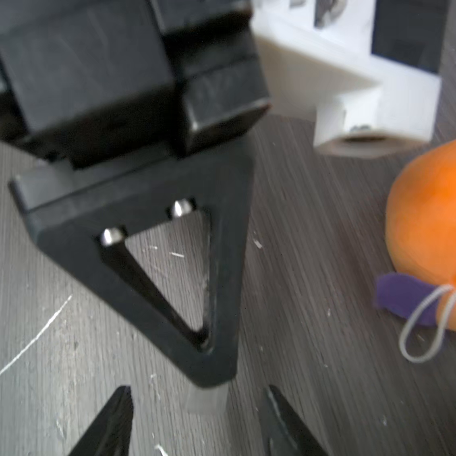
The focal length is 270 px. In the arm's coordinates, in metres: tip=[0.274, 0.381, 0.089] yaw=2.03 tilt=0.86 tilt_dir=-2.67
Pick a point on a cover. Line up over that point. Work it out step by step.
Cover: at (206, 403)
Spot straight below the gripper: (203, 398)
Error right in the image ≈ 0.001 m
Error up in the image ≈ -0.009 m
Image right, in the arm's axes = (cos(yaw), sin(yaw)) = (cos(2.03), sin(2.03)) = (-0.443, 0.896)
Image up, in the arm's axes = (-sin(yaw), cos(yaw)) = (-0.896, -0.443)
Move = error right × image right + error up × image up = 0.001 × (-0.443, 0.896) + (-0.009) × (-0.896, -0.443) = (0.008, 0.005) m
Target = tip + move = (0.274, 0.381) + (0.008, 0.005) = (0.282, 0.386) m
Distance to move = √(0.008² + 0.005²) = 0.009 m
Already lined up (within 0.02 m)? 0.009 < 0.02, so yes
